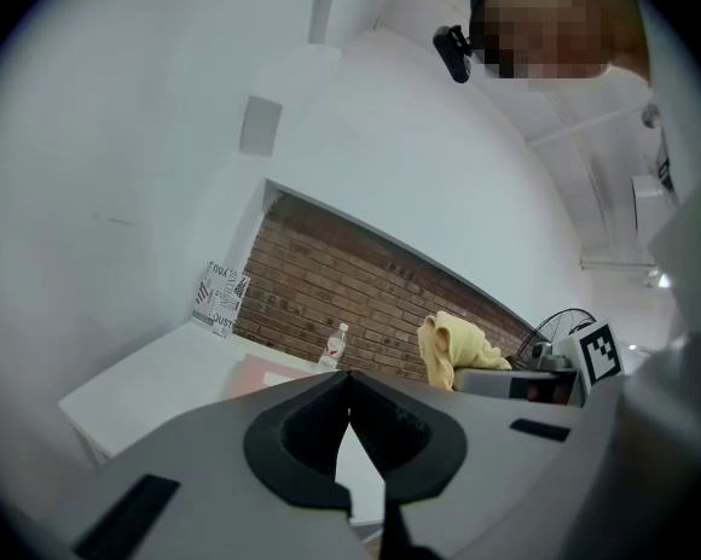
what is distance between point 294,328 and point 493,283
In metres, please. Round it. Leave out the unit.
1.29
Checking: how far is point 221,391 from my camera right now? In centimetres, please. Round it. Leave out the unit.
36
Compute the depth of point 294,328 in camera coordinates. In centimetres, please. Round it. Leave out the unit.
92
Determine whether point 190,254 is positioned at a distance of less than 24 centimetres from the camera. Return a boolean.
False
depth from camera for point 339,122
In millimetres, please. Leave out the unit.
724
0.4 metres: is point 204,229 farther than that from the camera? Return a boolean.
True
